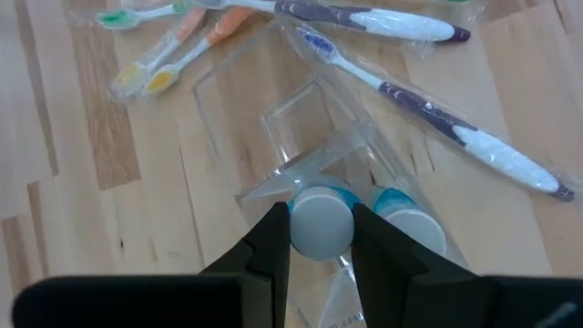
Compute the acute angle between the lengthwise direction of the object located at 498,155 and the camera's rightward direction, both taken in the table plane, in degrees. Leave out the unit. 35
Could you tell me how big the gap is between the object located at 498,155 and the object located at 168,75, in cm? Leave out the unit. 4
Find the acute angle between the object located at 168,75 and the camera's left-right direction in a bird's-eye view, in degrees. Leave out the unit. 33
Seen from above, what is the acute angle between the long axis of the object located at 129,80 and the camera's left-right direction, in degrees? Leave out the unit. 28
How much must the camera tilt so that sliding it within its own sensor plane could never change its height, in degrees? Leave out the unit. 17
